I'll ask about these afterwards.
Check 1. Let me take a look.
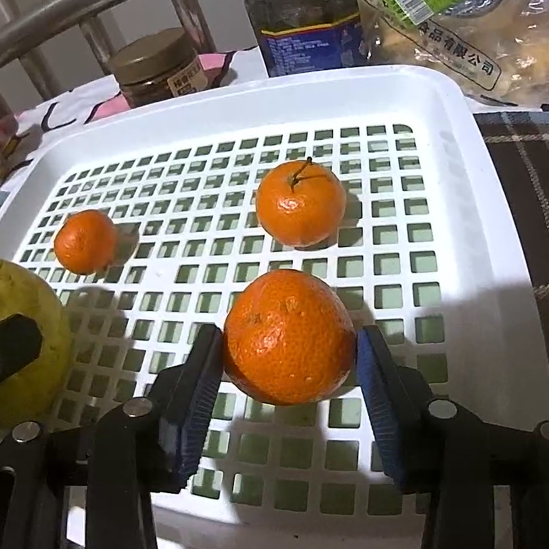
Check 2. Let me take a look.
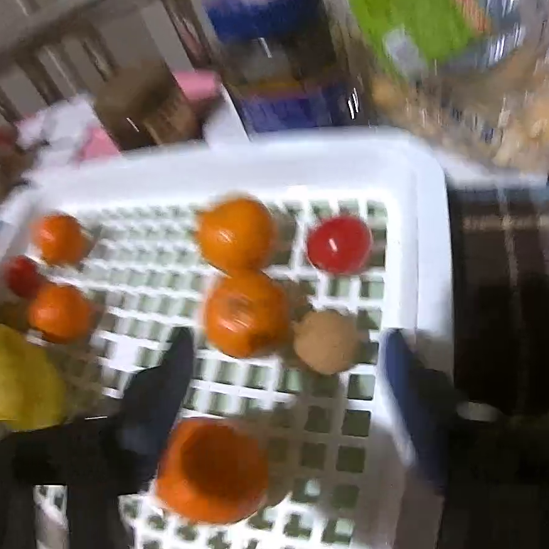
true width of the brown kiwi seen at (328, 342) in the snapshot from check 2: 2.8 centimeters
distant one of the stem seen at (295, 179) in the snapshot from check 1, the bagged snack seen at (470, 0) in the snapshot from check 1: the bagged snack
